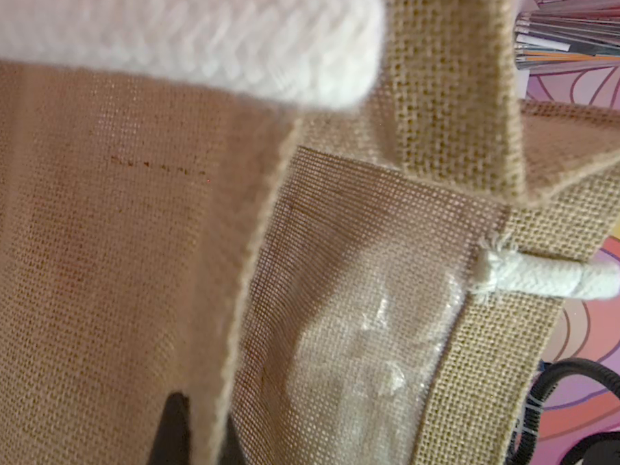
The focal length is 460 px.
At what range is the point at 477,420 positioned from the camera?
22.0 cm

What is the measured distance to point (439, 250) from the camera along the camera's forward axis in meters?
0.22

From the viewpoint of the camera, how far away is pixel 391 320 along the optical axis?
8.59 inches

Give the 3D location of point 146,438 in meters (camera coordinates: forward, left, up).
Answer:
(0.118, 0.042, -0.049)

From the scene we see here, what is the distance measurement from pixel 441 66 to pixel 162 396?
0.09m

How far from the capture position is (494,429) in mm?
220

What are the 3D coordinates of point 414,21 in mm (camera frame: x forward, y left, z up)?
(86, -18, 36)

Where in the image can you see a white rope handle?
[28,20]

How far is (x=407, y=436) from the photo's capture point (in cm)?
22.3

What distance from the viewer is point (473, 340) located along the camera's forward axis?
8.55 inches

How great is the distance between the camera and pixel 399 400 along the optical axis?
0.728 ft

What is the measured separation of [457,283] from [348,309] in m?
0.04

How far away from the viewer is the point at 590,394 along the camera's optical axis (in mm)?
817
